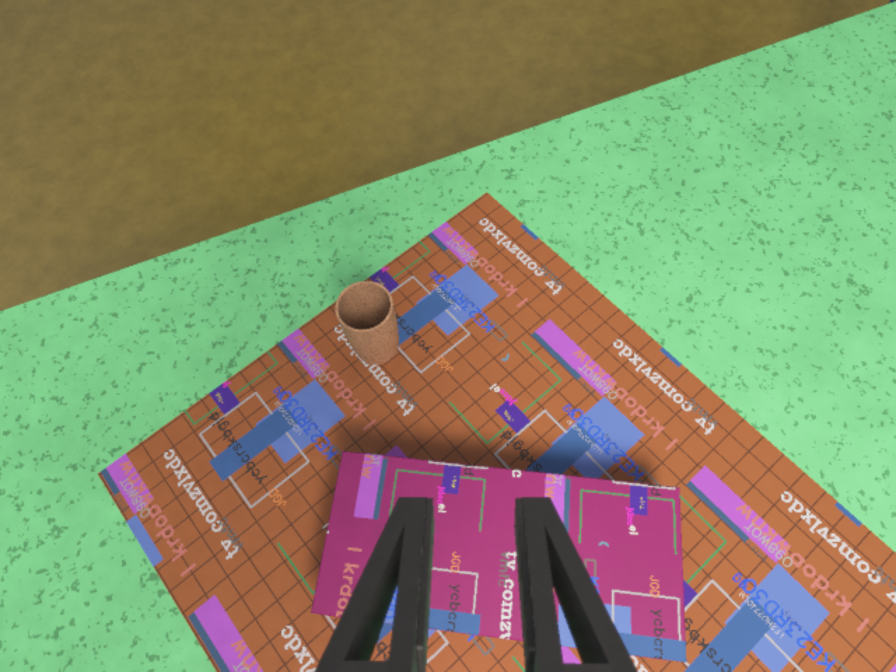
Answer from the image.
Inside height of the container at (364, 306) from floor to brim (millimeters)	63 millimetres
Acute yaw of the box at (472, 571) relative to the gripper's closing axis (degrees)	6 degrees
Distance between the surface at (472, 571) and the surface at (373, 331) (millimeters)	178 millimetres
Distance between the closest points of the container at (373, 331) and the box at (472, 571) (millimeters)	83 millimetres
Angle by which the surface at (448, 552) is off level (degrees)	0 degrees
